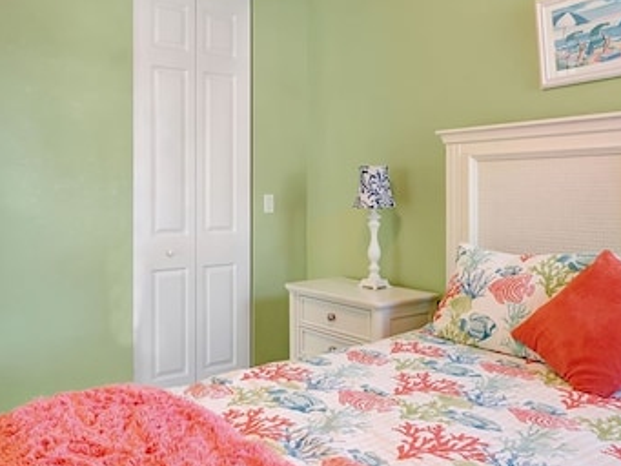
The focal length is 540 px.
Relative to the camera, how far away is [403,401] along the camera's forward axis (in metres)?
1.44

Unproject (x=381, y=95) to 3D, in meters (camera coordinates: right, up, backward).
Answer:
(0.36, 0.74, -2.99)

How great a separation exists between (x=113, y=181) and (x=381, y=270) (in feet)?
4.95

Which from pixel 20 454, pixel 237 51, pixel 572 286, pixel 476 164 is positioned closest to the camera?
pixel 20 454

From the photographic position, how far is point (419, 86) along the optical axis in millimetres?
2799

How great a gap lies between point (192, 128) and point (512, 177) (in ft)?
5.34

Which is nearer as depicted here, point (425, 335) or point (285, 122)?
point (425, 335)

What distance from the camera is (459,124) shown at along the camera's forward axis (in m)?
2.64

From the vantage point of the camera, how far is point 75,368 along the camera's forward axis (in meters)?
2.56

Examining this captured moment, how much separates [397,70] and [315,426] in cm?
213

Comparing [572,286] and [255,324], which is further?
[255,324]

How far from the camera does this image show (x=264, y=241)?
330 cm

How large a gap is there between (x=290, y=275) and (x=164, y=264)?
2.88ft

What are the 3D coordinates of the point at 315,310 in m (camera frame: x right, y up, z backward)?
(0.01, -0.40, -2.82)

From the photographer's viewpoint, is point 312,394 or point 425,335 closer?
point 312,394

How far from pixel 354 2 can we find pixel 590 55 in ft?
4.50

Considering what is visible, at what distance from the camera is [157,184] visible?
2.83m

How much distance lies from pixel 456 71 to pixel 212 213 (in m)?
1.45

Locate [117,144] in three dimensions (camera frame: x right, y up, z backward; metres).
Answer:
(-1.00, 0.45, -2.65)

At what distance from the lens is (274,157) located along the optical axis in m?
3.32

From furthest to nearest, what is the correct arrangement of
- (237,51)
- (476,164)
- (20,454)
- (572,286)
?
1. (237,51)
2. (476,164)
3. (572,286)
4. (20,454)

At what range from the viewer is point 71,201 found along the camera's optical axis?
99.2 inches

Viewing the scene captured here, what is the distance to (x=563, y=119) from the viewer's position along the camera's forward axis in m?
2.22
